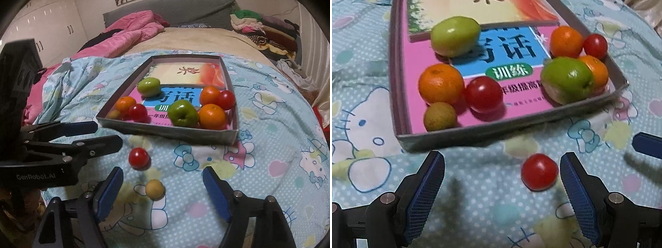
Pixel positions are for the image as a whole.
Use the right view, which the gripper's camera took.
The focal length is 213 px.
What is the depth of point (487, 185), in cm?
15.4
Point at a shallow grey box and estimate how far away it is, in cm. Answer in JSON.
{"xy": [508, 121], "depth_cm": 15.1}
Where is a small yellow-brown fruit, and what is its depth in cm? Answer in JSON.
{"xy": [440, 117], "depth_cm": 14.2}
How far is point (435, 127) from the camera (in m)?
0.141
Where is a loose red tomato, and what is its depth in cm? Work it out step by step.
Location: (539, 172)
Opposite edges: (525, 186), (552, 159)
Size in pixels = sqrt((552 - 525)^2 + (186 - 159)^2) = 38 px
Actual size: about 2.9 cm
Distance from the camera = focal length * actual size / size in pixels = 213 * 2.9 / 38 = 16.3 cm
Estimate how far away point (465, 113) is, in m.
0.177
